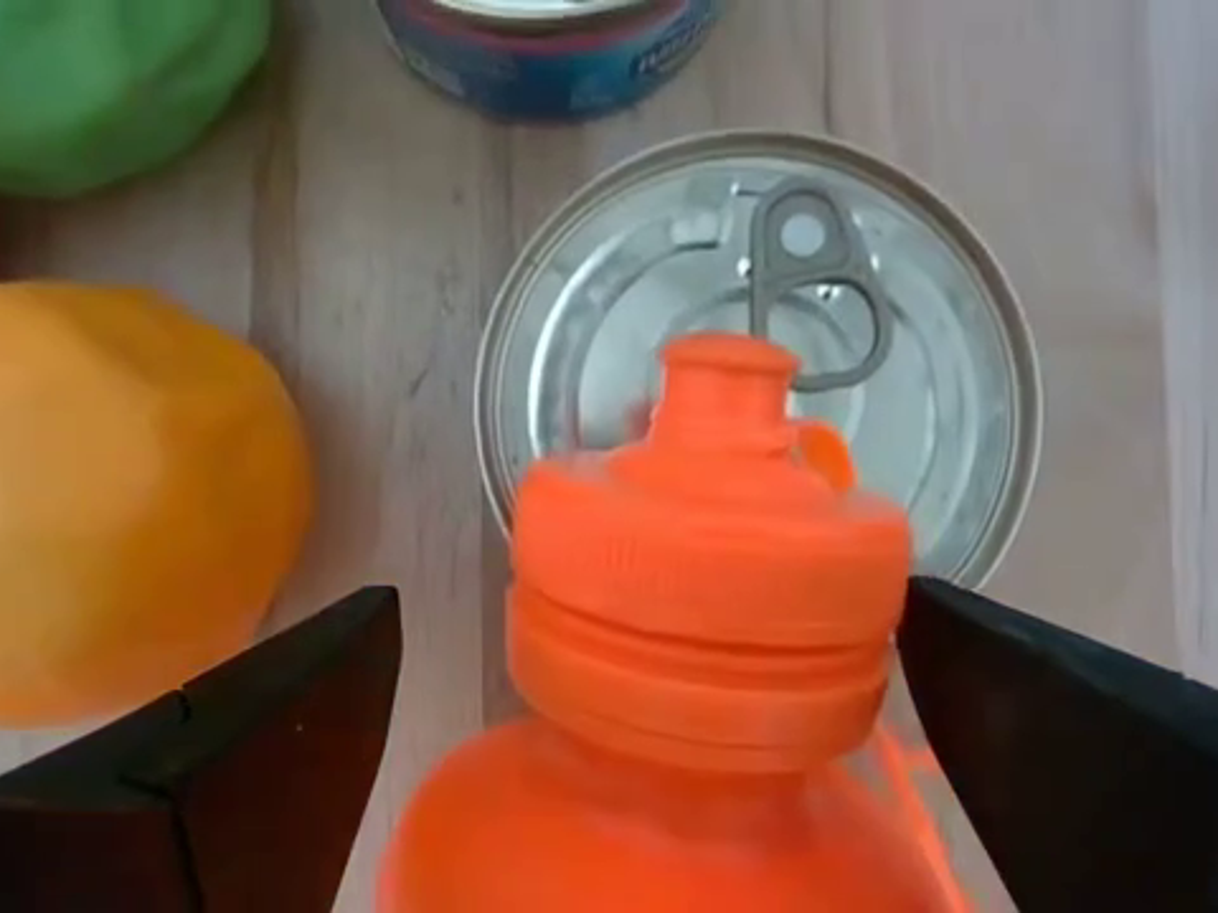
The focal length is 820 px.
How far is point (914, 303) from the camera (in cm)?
12.7
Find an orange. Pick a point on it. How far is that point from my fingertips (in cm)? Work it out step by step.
Where the fingertips would meet: pixel (646, 608), depth ~ 11.0 cm
Orange: pixel (31, 495), depth ~ 9.9 cm
Forward = object depth - fingertip depth = 9.9 - 11.0 = -1.1 cm
Right of the fingertips ~ -7.5 cm
Down from the fingertips ~ -1.5 cm
Straight-line distance = sqrt(forward**2 + right**2 + down**2) = sqrt((-1.1)**2 + (-7.5)**2 + (-1.5)**2) = 7.7 cm
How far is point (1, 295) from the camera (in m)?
0.11
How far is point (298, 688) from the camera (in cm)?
7.6
